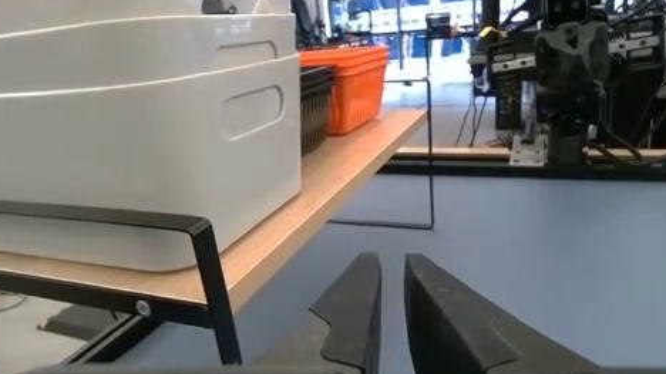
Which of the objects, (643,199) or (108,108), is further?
(643,199)

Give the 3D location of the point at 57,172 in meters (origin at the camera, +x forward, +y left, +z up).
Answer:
(0.199, 0.117, 0.006)

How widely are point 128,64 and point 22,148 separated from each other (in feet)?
0.24

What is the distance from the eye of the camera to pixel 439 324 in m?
0.07

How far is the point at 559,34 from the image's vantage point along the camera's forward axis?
509mm

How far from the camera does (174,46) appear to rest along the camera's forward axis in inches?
6.94

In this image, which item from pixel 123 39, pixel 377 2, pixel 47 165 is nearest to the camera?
pixel 123 39

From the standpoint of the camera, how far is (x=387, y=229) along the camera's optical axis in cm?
58.3

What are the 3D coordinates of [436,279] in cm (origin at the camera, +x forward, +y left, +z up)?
(8.8, -2.0, -1.8)

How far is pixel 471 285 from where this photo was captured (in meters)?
0.44

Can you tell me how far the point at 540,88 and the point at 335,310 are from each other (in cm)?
68.9

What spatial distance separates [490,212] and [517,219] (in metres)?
0.04

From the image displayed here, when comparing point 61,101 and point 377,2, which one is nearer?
point 61,101

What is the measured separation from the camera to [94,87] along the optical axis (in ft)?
0.57

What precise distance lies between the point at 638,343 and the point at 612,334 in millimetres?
18

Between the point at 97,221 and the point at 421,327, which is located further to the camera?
the point at 97,221

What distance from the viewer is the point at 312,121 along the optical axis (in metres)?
0.39

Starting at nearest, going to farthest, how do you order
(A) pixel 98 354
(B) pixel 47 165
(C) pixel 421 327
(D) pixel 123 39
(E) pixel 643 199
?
(C) pixel 421 327, (D) pixel 123 39, (B) pixel 47 165, (A) pixel 98 354, (E) pixel 643 199

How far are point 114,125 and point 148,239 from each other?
49 mm

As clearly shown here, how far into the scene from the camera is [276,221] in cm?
26.1

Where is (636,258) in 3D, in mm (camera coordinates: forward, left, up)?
(451, -308, -72)

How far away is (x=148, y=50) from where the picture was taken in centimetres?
17.0

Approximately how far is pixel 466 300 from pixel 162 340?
39.3cm
